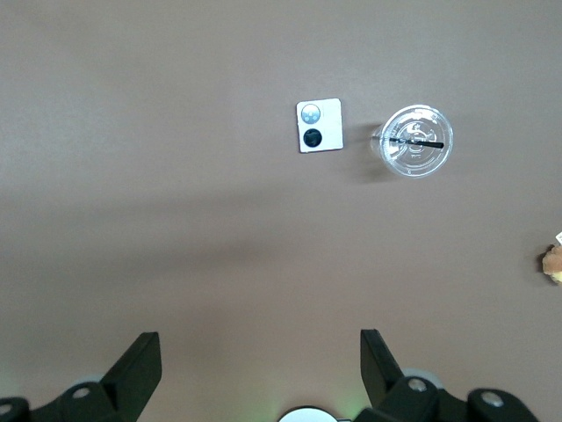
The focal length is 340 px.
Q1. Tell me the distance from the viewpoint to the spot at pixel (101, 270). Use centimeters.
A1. 65.5 cm

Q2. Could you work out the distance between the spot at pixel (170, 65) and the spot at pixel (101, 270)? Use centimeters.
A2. 40.5 cm

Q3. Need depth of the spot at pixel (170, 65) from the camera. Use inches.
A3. 22.8 in

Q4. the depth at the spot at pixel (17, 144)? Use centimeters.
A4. 61.0 cm

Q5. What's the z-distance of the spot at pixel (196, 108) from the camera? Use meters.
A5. 0.591 m

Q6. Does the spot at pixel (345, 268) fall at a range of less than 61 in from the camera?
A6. yes

